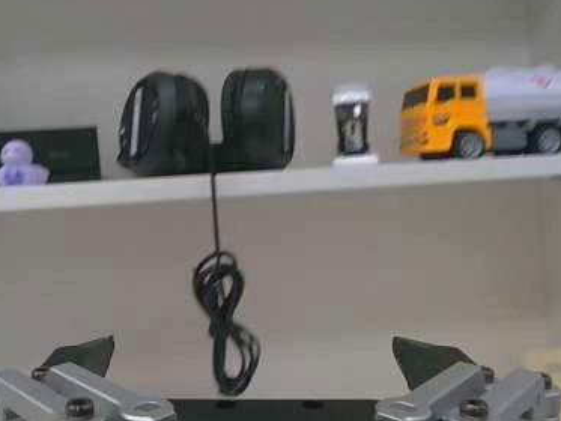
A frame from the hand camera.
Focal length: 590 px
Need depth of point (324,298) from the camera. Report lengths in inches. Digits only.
29.5

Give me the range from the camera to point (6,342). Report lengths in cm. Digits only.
66.4

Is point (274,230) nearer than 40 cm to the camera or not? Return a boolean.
false

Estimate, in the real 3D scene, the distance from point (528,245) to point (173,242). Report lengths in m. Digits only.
0.469

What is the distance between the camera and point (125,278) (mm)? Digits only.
695

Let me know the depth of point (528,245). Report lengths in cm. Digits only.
81.2

